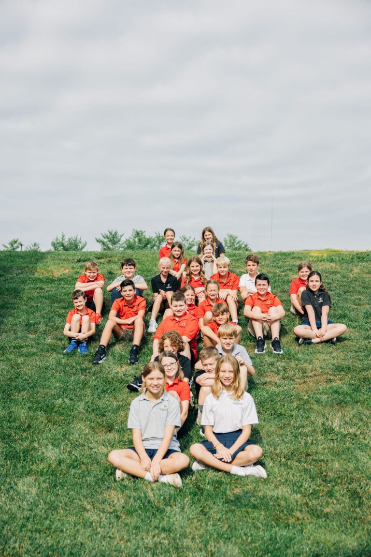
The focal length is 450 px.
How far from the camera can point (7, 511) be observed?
4.04 m

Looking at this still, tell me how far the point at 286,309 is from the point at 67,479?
22.8 feet

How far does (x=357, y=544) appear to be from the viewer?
3506 mm

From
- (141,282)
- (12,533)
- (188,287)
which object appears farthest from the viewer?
(141,282)

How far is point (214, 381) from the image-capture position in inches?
206

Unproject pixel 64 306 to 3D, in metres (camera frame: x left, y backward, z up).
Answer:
(2.90, -10.88, -0.66)

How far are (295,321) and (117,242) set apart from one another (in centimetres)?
5380

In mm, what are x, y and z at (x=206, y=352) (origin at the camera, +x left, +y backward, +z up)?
(-284, -5988, -978)

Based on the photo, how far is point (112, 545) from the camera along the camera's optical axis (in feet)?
11.9

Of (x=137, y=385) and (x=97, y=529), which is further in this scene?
(x=137, y=385)

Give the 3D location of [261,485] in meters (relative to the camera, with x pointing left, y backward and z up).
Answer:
(-0.75, -4.45, -2.03)

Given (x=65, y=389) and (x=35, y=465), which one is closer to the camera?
(x=35, y=465)

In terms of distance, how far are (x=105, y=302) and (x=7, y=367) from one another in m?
3.63

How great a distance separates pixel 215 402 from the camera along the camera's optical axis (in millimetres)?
5184

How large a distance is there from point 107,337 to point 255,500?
4.49 m

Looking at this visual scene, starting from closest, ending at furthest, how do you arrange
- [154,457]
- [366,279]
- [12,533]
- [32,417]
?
[12,533] → [154,457] → [32,417] → [366,279]

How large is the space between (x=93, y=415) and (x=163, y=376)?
62.4 inches

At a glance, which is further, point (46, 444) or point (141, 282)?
point (141, 282)

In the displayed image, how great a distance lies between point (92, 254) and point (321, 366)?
36.1 ft

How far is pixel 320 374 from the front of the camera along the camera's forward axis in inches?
283

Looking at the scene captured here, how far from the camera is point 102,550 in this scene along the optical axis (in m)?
3.56

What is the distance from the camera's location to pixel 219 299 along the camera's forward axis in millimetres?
8594

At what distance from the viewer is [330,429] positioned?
5500 millimetres
